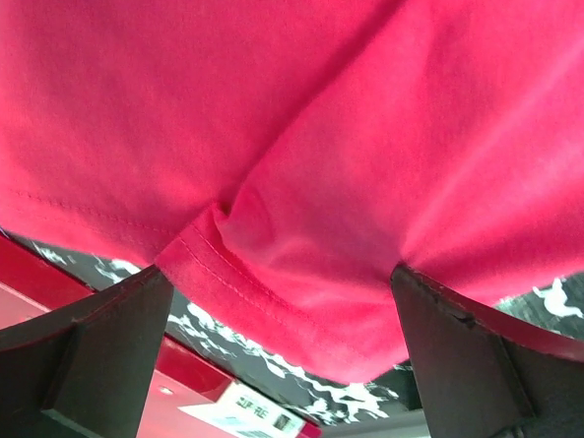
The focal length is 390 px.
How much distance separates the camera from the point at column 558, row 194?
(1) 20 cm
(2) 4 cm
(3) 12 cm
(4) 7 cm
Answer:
(3) 12 cm
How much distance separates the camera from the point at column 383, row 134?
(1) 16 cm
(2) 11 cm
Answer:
(2) 11 cm
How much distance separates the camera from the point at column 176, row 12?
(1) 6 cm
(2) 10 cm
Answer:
(2) 10 cm
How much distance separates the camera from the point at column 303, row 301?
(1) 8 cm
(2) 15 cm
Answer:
(2) 15 cm
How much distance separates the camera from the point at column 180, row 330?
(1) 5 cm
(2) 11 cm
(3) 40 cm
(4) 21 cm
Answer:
(4) 21 cm
